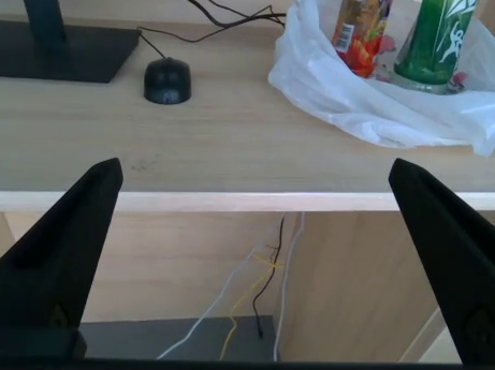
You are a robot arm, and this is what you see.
To set a cup at the far right of the pair in the image, next to which object should it go, the mouse or the bottle @ (430, 54)?
Answer: the bottle
Is a leftward sweep from the image centre the one that risks meeting the bottle @ (430, 54)?
Answer: no
Compared with the right side of the image, does the left side show less or more of the mouse?
Answer: more
